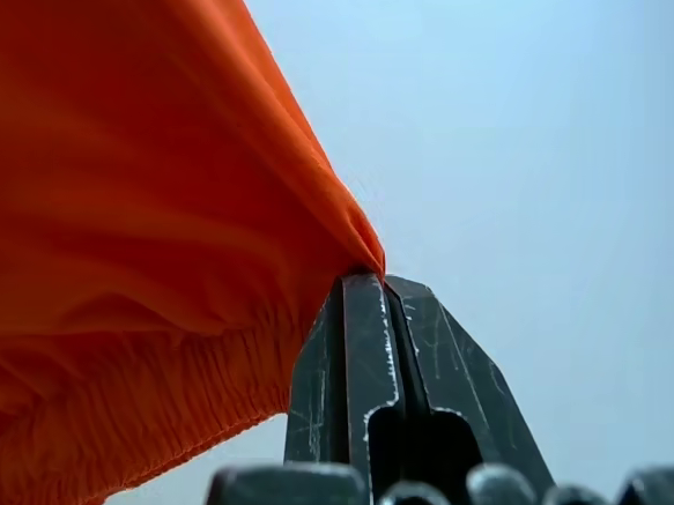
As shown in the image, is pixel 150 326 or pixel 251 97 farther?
pixel 150 326

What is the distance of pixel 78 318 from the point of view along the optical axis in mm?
116

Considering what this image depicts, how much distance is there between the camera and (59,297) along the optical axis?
113mm

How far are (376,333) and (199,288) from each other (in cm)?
5.9

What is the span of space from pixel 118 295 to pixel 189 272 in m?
0.020

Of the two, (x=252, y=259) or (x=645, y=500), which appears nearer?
(x=645, y=500)

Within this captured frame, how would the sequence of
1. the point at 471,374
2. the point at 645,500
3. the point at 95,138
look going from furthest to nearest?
the point at 95,138 → the point at 471,374 → the point at 645,500

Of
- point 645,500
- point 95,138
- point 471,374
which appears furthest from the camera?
point 95,138

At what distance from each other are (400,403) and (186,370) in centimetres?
8.0

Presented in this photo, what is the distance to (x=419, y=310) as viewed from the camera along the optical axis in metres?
0.074

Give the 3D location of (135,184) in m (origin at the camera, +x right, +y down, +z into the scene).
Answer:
(-0.043, -0.015, 0.099)

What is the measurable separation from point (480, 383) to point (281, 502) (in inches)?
1.30

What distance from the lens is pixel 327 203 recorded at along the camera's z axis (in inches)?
3.28

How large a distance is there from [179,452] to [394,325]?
0.087 meters

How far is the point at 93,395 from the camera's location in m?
0.129

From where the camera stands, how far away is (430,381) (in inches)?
2.48

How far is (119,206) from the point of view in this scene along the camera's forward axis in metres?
0.101

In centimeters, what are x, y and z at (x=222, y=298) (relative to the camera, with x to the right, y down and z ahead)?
(-2.8, 1.1, 11.2)

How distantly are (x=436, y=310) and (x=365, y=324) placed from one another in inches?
0.49

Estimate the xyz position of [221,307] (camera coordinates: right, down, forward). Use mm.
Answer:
(-29, 14, 113)

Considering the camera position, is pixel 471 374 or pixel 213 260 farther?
pixel 213 260

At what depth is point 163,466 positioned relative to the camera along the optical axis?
5.12 inches

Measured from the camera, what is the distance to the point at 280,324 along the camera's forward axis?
4.33 inches
